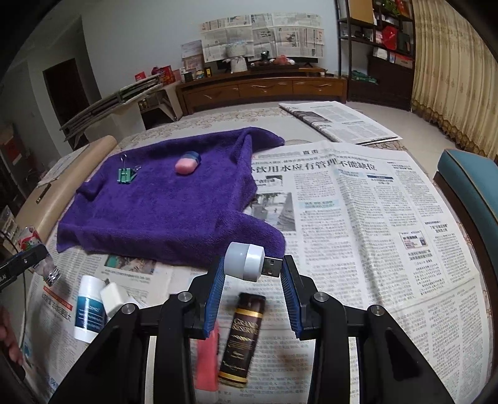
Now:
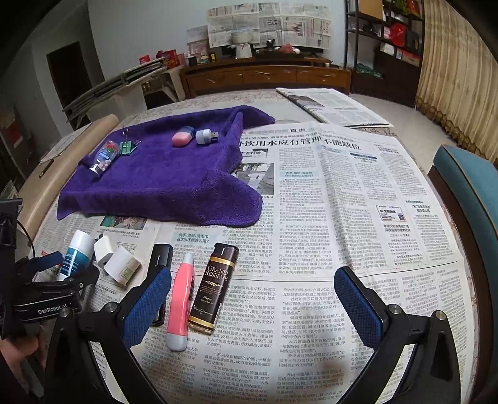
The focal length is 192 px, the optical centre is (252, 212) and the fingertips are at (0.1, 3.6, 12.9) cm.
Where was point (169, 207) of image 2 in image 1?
[181, 252]
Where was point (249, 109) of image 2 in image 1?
[258, 131]
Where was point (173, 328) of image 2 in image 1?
[204, 384]
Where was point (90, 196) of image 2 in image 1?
[90, 234]
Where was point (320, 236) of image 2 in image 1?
[348, 275]
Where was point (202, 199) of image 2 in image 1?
[218, 246]
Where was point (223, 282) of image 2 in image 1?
[253, 335]
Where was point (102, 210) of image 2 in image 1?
[105, 249]
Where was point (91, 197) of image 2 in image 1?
[91, 234]
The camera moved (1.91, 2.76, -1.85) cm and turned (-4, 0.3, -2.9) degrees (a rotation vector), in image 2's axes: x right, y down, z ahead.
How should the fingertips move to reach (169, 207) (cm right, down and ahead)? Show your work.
In image 1: (181, 252)
Lens distortion: too large to triangulate
Depth by eye ≈ 18.8 cm
Right of the camera ≈ -8.7 cm
Down from the camera ≈ -0.6 cm
From the fingertips = (right, down, depth) - fingertips = (-8.7, -0.6, 18.8) - (0.1, 3.6, 12.9) = (-8.8, -4.2, 5.9) cm
If I closed now, would that point be between the fingertips? no
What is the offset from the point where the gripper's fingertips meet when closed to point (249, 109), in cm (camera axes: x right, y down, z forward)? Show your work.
In image 1: (258, 131)
Lens distortion: significant, but it mostly cancels in the depth
Corrected for the turn = (258, 131) rotated by (4, -0.3, 2.9) degrees = (262, 115)
Disparity in x = 262 - 249 = 13 px
Pixels from centre = 262 - 252 = 10 px
Depth = (focal length * move right - pixels from centre * move ahead) / disparity = (192 * 1.91 - 10 * (-1.85)) / 13 = (366.72 - (-18.5)) / 13 = 385.22 / 13 = 29.6 cm
Right of the camera ≈ -0.5 cm
Down from the camera ≈ -17.6 cm
From the fingertips = (right, down, depth) - fingertips = (-0.5, -17.6, 29.6) - (0.1, 3.6, 12.9) = (-0.6, -21.2, 16.7) cm
If I closed now, would that point be between the fingertips? no
